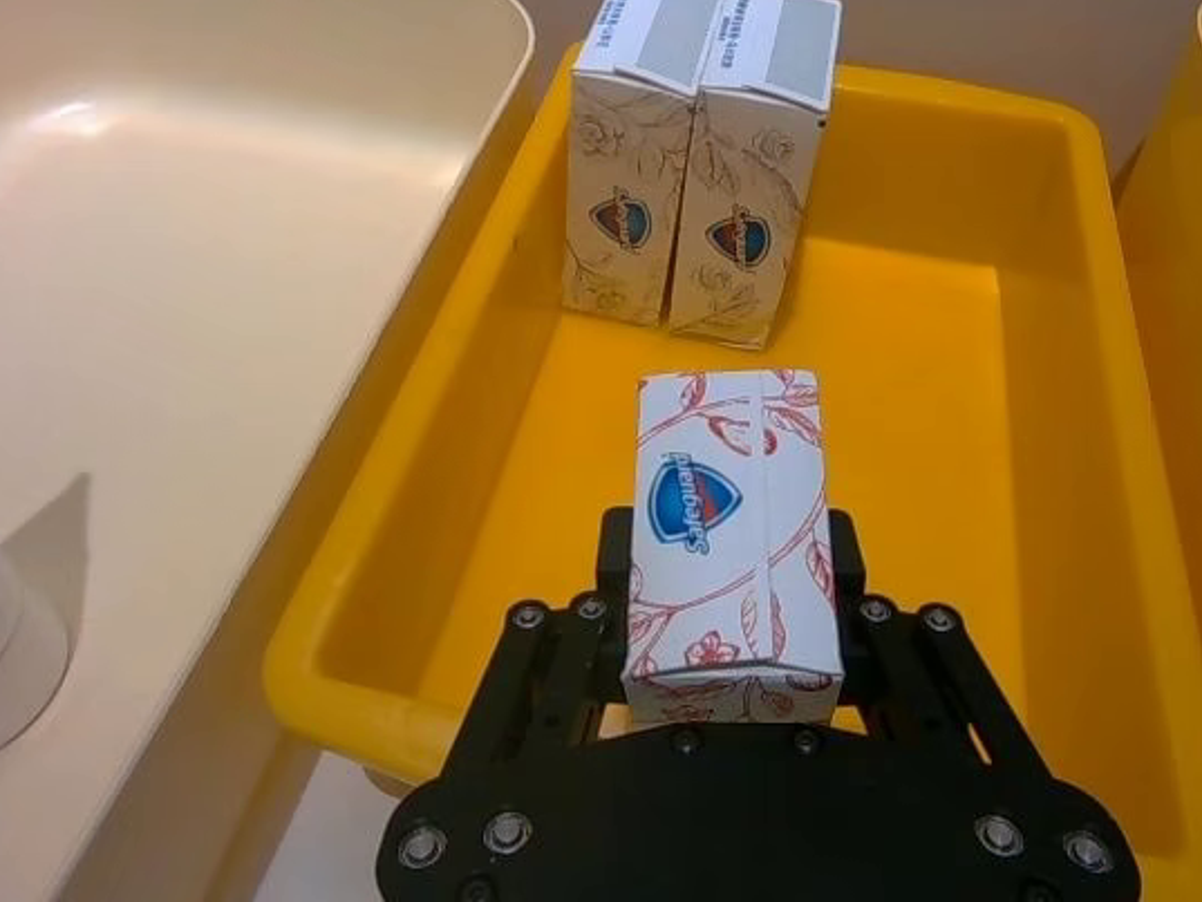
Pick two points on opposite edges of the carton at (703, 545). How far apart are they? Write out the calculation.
Physical size ≈ 3.3 cm
Edge pixels: (632, 547), (829, 544)
Size in pixels = √((829 - 632)² + (547 - 544)²) = 197 px
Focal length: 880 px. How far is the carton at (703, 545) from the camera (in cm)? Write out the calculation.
Distance = focal length · physical size / size in pixels = 880 · 3.3 / 197 = 14.7 cm
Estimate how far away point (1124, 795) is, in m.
0.173
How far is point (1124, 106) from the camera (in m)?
0.301
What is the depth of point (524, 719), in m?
0.137
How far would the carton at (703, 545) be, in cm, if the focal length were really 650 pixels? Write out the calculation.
Distance = focal length · physical size / size in pixels = 650 · 3.3 / 197 = 10.9 cm
